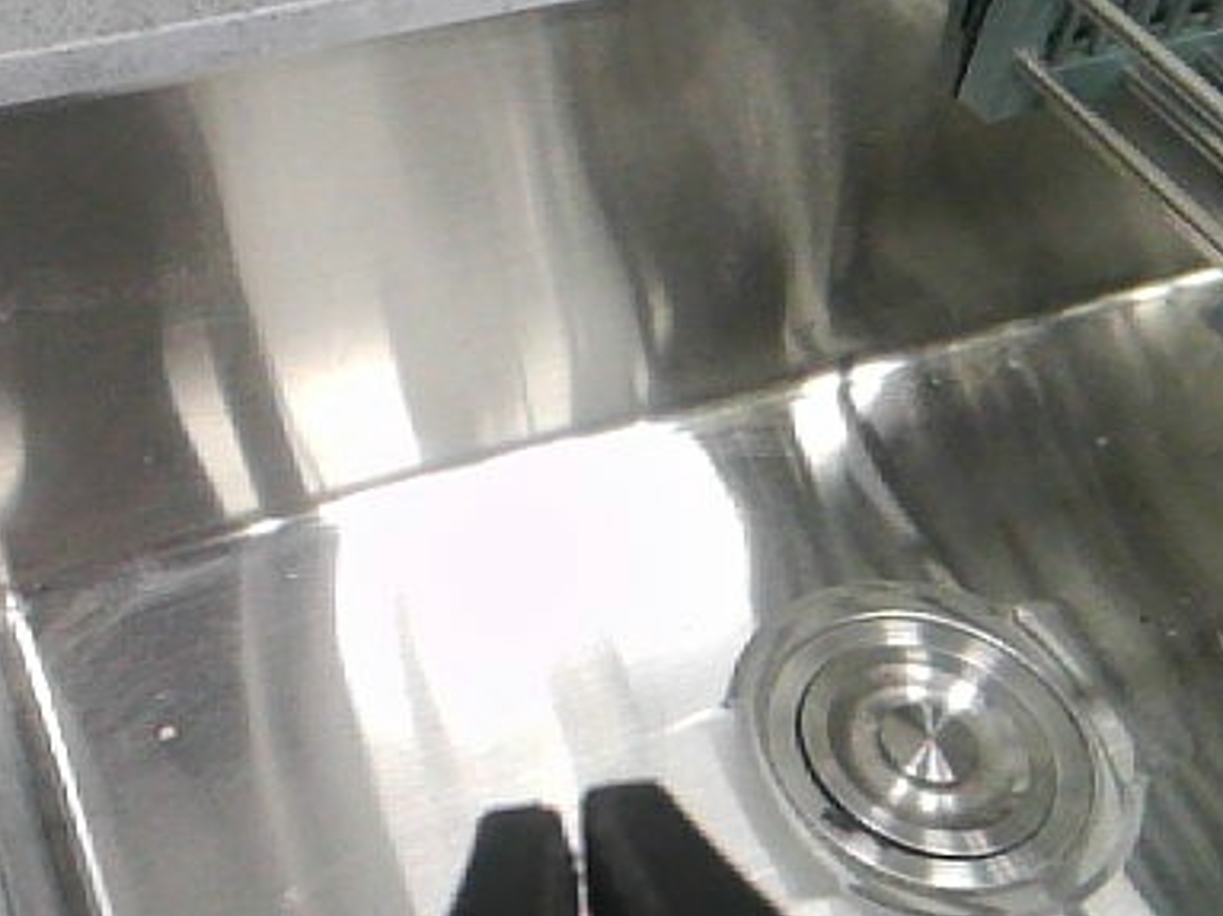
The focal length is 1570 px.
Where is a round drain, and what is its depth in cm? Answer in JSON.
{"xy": [940, 745], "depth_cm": 52.1}
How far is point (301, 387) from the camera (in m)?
0.516
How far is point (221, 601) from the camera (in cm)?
52.7
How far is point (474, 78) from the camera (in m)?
0.455
